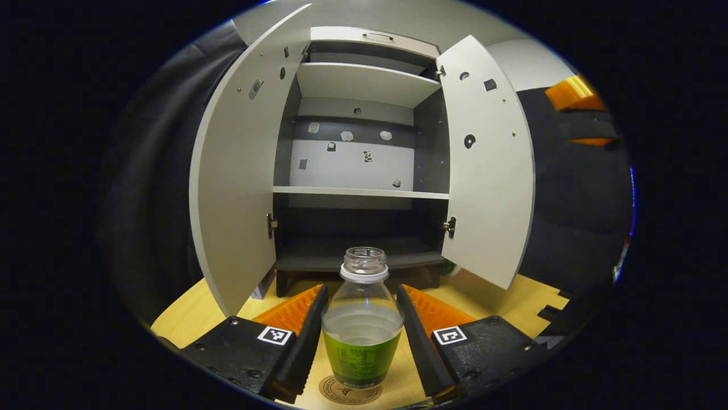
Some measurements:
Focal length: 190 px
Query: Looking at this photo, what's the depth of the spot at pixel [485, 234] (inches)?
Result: 12.8 in.
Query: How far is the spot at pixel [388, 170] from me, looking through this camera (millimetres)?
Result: 694 mm.
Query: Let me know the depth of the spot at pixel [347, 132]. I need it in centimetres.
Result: 64.2 cm.
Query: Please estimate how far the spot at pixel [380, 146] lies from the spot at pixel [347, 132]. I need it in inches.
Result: 5.6 in.
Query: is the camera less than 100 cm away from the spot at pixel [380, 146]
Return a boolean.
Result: True
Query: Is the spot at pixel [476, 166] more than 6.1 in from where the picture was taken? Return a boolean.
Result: True
